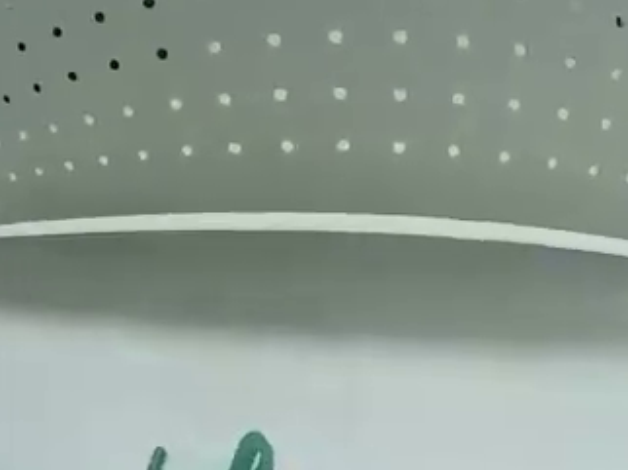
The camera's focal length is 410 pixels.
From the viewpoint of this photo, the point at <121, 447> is 4.9 in away.
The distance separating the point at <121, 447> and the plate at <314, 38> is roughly 7.1 in.
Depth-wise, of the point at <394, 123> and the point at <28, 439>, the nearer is the point at <28, 439>.
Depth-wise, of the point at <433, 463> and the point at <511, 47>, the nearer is the point at <433, 463>.
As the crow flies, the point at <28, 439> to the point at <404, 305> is 6.8 in.
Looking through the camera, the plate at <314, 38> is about 6.3 in away.
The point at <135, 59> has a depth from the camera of 6.6 in.
